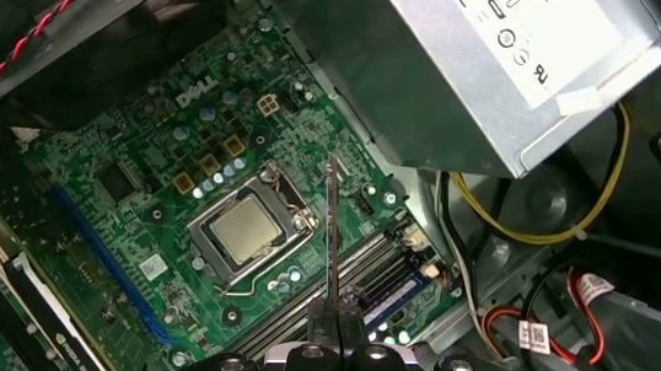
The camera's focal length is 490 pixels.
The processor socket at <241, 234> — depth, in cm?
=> Approximately 28.7 cm.
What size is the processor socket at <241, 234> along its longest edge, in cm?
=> Approximately 6.7 cm.
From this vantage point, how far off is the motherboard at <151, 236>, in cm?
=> Close to 28.7 cm.
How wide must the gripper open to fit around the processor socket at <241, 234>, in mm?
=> Close to 47 mm.
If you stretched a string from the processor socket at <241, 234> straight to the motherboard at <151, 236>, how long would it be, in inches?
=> roughly 2.1 in
